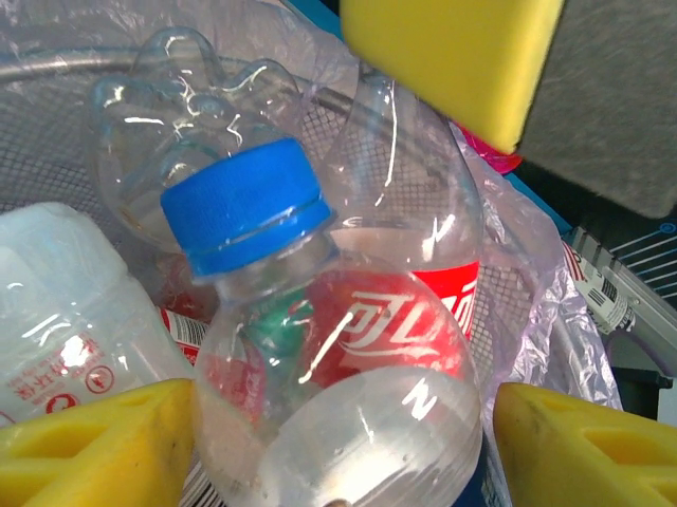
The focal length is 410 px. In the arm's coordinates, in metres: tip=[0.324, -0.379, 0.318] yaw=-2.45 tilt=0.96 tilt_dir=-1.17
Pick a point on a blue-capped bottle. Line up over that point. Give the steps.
Blue-capped bottle: pixel (349, 349)
Spot straight below the gripper: (344, 403)
Offset right in the picture ~ -0.007 m
Offset up in the picture ~ 0.009 m
Picture right, in the arm's axes = (cos(yaw), sin(yaw)) = (cos(-2.45), sin(-2.45)) = (-0.770, -0.638)
Picture up, in the arm's axes = (-sin(yaw), cos(yaw)) = (0.638, -0.770)
Move = offset right * picture right + offset up * picture up = -0.007 * (-0.770, -0.638) + 0.009 * (0.638, -0.770) = (0.011, -0.002) m
Target = tip + move = (0.324, -0.379) + (0.011, -0.002) = (0.335, -0.381) m
Length of the move = sqrt(0.011**2 + (-0.002)**2) = 0.011 m
Lined up to begin with (within 0.02 m)? 0.011 < 0.02, so yes
